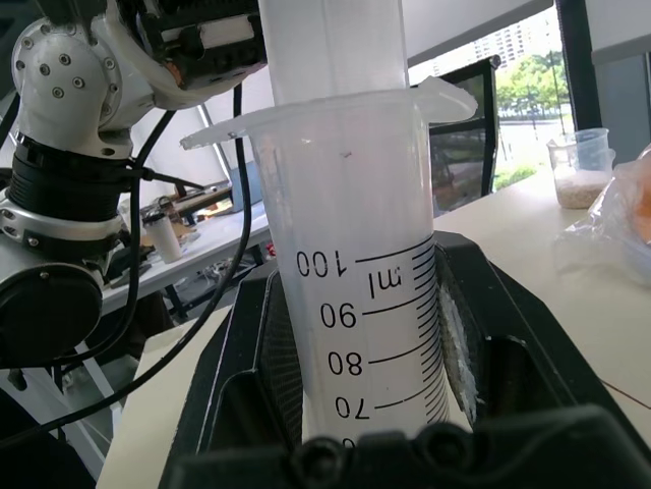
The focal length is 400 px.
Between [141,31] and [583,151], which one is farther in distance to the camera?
[583,151]

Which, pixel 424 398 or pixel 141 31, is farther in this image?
pixel 141 31

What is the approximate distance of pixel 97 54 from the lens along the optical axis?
0.184 m

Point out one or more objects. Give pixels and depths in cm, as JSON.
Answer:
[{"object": "barrel", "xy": [356, 286], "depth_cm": 7.1}]

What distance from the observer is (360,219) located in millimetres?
69

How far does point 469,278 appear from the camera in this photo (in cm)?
7.0

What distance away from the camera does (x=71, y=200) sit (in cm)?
22.5

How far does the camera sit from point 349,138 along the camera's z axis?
0.066m

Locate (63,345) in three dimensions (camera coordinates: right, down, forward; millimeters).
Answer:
(-156, 62, 241)

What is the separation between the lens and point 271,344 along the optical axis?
0.222 feet

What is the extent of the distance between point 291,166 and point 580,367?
0.055m

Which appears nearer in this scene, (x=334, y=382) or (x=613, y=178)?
(x=334, y=382)

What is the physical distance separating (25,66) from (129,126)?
5.4 cm

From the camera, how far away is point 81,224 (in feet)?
0.763

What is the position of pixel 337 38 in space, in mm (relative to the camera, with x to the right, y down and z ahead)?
(3, -35, 67)

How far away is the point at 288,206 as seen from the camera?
0.235 ft

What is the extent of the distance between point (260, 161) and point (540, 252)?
1.604 ft

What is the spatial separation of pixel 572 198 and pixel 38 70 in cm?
60.5
